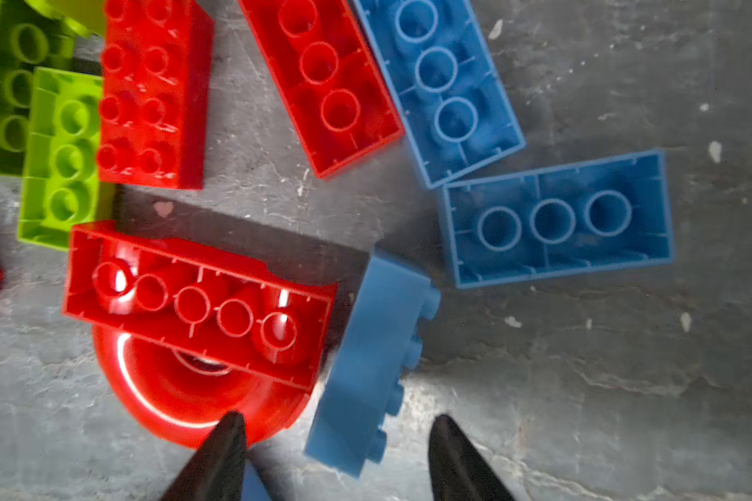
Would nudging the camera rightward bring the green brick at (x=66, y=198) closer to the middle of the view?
No
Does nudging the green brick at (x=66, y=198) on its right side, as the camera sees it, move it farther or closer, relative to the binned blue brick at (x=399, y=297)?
Farther
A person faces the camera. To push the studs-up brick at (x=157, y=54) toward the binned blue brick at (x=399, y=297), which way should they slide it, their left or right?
Left
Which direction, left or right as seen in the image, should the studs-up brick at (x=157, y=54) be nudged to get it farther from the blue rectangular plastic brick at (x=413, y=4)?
Left
